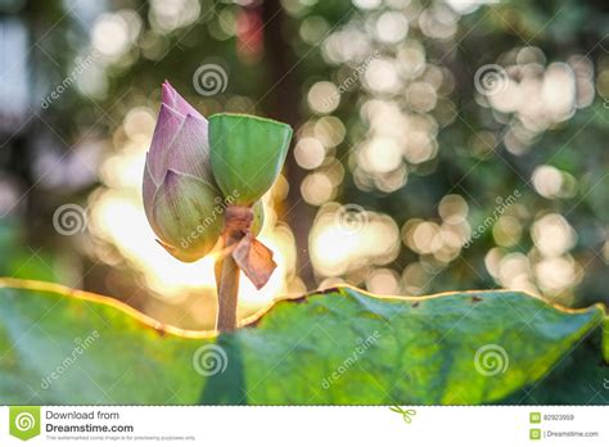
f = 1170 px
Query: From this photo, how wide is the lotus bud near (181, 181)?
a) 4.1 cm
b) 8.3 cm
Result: a
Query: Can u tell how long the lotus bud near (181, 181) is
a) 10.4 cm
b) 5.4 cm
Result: a
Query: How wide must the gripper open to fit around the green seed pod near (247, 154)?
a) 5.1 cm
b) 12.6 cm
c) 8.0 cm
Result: a
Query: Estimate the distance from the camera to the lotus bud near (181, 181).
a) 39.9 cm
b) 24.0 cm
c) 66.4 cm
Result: c
